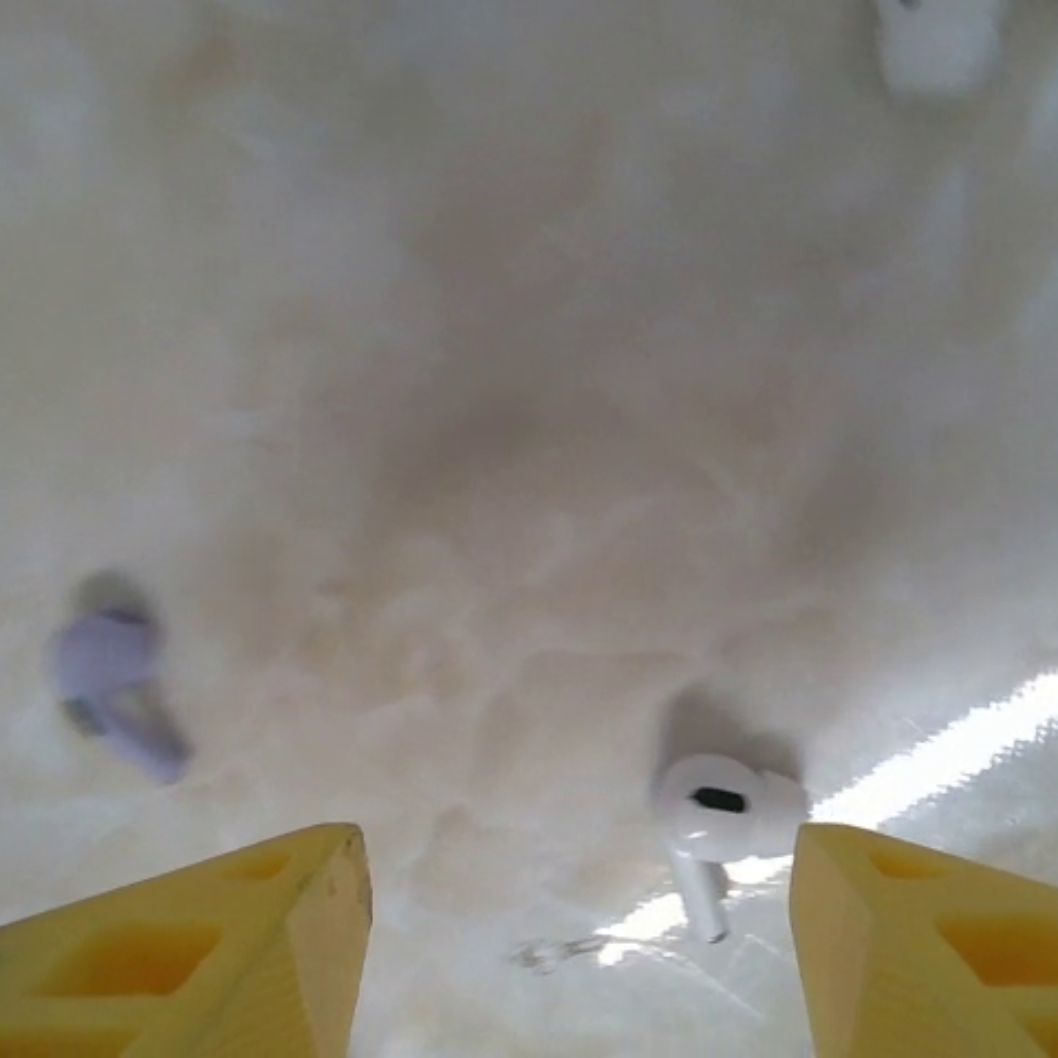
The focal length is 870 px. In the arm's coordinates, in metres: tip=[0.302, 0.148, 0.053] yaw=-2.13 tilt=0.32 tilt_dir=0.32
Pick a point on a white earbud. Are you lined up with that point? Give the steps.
White earbud: at (719, 810)
Spot straight below the gripper: (649, 699)
Error right in the image ≈ 0.012 m
Error up in the image ≈ -0.014 m
Image right, in the arm's axes = (cos(yaw), sin(yaw)) = (cos(-2.13), sin(-2.13)) = (-0.531, -0.848)
Image up, in the arm's axes = (-sin(yaw), cos(yaw)) = (0.848, -0.531)
Move = error right × image right + error up × image up = 0.012 × (-0.531, -0.848) + (-0.014) × (0.848, -0.531) = (-0.018, -0.003) m
Goal = tip + move = (0.302, 0.148) + (-0.018, -0.003) = (0.284, 0.145) m
Distance to move = √((-0.018)² + (-0.003)²) = 0.018 m
Lined up (within 0.02 m)? 0.018 < 0.02, so yes
